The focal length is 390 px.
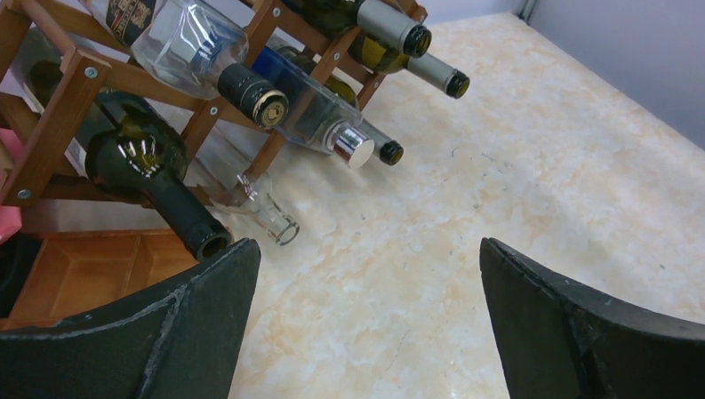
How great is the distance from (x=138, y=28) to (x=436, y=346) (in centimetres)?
38.6

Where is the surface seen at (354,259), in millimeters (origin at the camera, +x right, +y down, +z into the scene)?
(2, 70, 447)

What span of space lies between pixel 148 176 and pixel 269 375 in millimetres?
211

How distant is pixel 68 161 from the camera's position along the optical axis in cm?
30.8

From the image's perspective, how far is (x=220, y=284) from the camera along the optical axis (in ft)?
0.364

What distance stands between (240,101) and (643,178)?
0.610 m

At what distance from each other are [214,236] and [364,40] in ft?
0.968

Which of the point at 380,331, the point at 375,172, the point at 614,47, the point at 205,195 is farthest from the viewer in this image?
the point at 614,47

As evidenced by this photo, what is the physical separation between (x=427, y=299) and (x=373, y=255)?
7.9cm

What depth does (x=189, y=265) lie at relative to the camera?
0.421m

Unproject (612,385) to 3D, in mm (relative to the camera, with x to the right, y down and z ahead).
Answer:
(47, 33, 66)

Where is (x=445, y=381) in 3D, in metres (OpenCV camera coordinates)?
(0.091, 0.178, 0.371)

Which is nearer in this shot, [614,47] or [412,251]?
[412,251]

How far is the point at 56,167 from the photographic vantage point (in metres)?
0.290

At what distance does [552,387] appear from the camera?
0.291 feet

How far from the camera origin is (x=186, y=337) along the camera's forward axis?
0.299ft

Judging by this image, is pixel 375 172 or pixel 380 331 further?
pixel 375 172

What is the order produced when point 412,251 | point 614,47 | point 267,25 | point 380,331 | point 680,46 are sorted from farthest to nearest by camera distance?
point 614,47 → point 680,46 → point 412,251 → point 380,331 → point 267,25

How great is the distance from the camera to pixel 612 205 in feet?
1.735

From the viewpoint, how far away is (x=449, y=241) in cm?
47.3

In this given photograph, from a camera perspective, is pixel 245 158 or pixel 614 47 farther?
pixel 614 47

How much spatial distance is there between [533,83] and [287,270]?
1.911 ft

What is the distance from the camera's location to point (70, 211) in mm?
459
